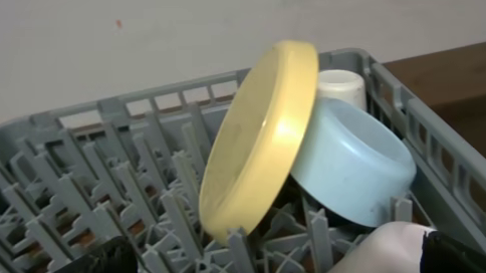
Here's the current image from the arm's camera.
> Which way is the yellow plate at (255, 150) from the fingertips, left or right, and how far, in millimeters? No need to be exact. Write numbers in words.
Left eleven millimetres.
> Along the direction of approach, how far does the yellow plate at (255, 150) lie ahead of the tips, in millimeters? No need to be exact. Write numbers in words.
One hundred ten millimetres.
